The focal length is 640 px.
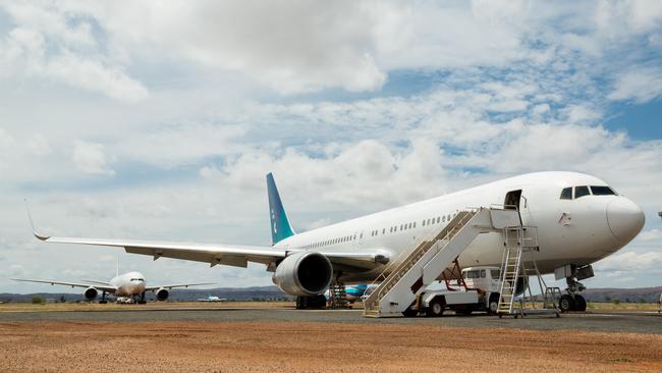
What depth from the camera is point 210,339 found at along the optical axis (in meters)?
9.71

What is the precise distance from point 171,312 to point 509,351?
15.9m

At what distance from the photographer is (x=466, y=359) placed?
7234 millimetres

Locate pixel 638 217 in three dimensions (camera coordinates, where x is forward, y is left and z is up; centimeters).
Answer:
(1622, -778, -79)

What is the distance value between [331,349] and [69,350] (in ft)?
11.2

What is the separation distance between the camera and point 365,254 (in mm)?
24094

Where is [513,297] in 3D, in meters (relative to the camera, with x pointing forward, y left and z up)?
(15.54, -4.44, -2.68)

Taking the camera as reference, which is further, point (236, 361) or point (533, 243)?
point (533, 243)

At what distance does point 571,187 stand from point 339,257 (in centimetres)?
931

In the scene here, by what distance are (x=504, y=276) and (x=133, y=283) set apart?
137ft

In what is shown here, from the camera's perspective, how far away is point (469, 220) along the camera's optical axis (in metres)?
17.2

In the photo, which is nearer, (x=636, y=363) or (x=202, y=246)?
(x=636, y=363)

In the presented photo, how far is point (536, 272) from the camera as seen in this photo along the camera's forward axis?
17375 millimetres

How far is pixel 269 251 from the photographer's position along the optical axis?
24.8 m

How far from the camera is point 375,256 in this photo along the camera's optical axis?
23656 millimetres

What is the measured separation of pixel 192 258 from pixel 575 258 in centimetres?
1552

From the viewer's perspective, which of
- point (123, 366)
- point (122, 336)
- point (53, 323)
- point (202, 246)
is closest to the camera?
point (123, 366)

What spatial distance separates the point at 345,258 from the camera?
23859 mm

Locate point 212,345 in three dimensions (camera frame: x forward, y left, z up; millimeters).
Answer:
(8789, 1630, -2190)

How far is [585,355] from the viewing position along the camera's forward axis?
299 inches

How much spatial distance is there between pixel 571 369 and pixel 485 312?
41.4ft

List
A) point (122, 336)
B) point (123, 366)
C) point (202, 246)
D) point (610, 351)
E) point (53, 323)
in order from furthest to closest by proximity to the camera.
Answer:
point (202, 246) > point (53, 323) > point (122, 336) > point (610, 351) > point (123, 366)

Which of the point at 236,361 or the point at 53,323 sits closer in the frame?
the point at 236,361
